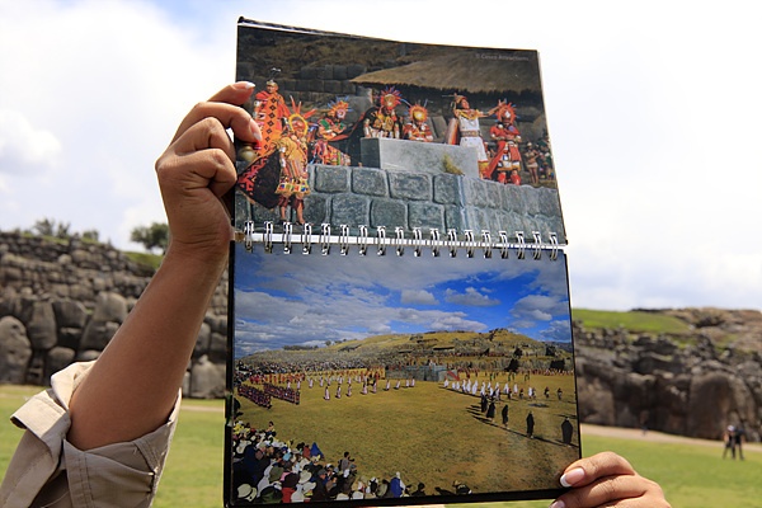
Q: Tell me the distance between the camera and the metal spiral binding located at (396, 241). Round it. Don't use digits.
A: fifty-nine centimetres
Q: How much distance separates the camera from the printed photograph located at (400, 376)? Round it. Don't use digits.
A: fifty-eight centimetres
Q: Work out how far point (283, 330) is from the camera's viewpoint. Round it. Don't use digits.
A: fifty-six centimetres
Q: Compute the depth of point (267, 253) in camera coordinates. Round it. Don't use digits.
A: fifty-six centimetres
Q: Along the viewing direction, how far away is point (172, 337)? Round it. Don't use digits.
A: fifty-six centimetres
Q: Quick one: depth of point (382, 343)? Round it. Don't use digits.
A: fifty-eight centimetres
